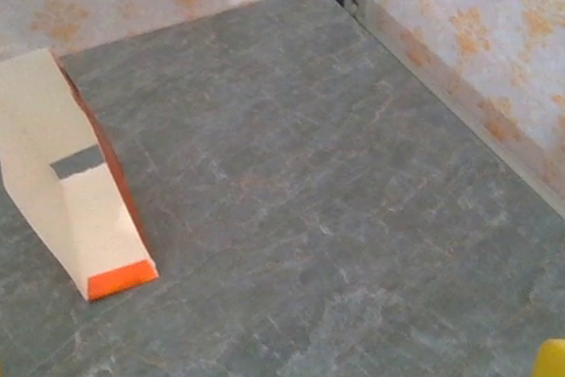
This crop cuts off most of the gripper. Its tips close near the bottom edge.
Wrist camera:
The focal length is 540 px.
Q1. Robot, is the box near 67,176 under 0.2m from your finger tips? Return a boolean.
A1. false

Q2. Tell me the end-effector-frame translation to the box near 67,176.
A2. left by 0.155m / down by 0.120m / forward by 0.304m

